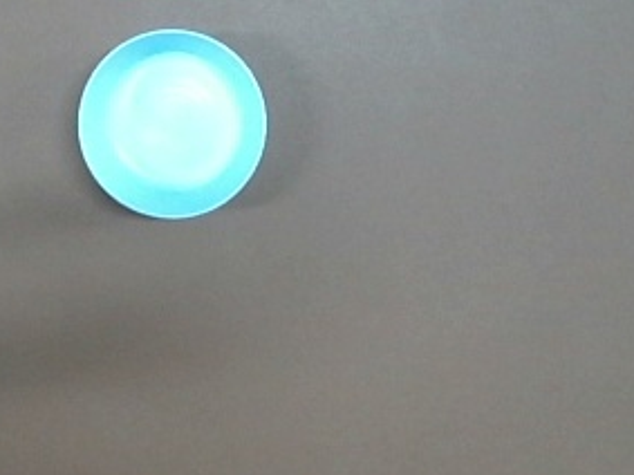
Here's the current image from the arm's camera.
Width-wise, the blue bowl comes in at 12.3 cm.
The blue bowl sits 58.7 cm from the camera.
